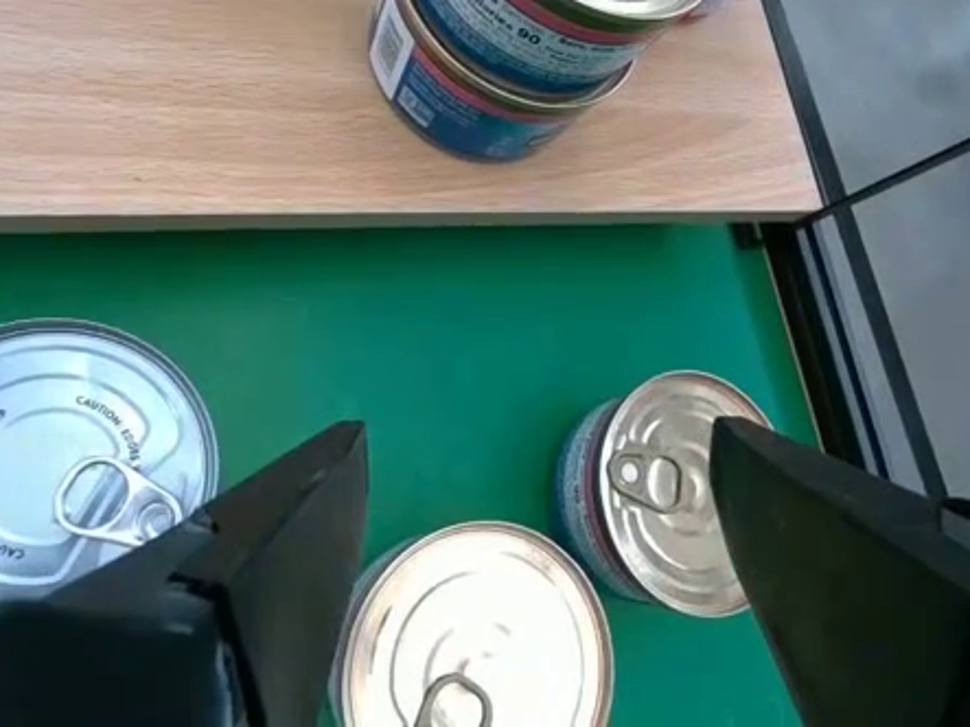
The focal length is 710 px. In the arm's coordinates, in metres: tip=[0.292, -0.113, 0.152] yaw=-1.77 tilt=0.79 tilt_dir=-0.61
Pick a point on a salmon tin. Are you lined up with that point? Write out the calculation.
Salmon tin: at (550, 7)
Where the gripper would land if it went straight down: (358, 517)
Gap right in the picture ≈ 0.024 m
Gap up in the picture ≈ 0.123 m
Picture right, in the arm's axes = (cos(yaw), sin(yaw)) = (cos(-1.77), sin(-1.77)) = (-0.198, -0.980)
Picture up, in the arm's axes = (-sin(yaw), cos(yaw)) = (0.980, -0.198)
Move = gap right × picture right + gap up × picture up = 0.024 × (-0.198, -0.980) + 0.123 × (0.980, -0.198) = (0.116, -0.048) m
New position = tip + move = (0.292, -0.113) + (0.116, -0.048) = (0.408, -0.161) m
Length of the move = √(0.116² + (-0.048)²) = 0.126 m
Lined up (within 0.02 m)? 0.126 ≥ 0.02, so no
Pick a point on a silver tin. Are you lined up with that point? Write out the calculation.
Silver tin: at (49, 401)
Where the gripper would land if it went straight down: (358, 517)
Gap right in the picture ≈ -0.086 m
Gap up in the picture ≈ 0.028 m
Picture right, in the arm's axes = (cos(yaw), sin(yaw)) = (cos(-1.77), sin(-1.77)) = (-0.198, -0.980)
Picture up, in the arm's axes = (-sin(yaw), cos(yaw)) = (0.980, -0.198)
Move = gap right × picture right + gap up × picture up = -0.086 × (-0.198, -0.980) + 0.028 × (0.980, -0.198) = (0.044, 0.079) m
New position = tip + move = (0.292, -0.113) + (0.044, 0.079) = (0.336, -0.034) m
Length of the move = √(0.044² + 0.079²) = 0.090 m
Lined up (within 0.02 m)? 0.090 ≥ 0.02, so no
